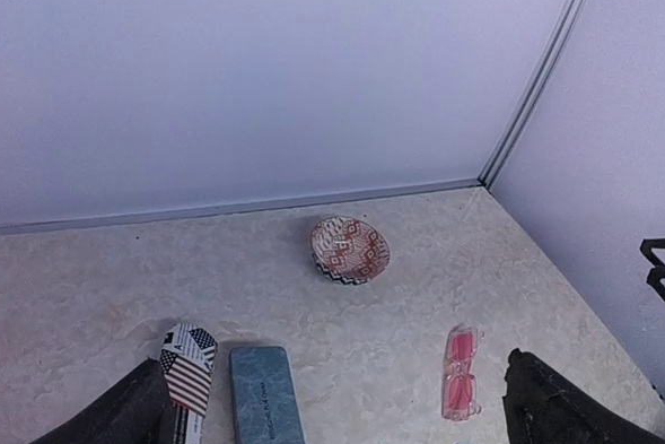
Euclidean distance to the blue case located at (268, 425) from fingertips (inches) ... 12.9
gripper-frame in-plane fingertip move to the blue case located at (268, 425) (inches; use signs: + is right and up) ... -2.6, -11.2
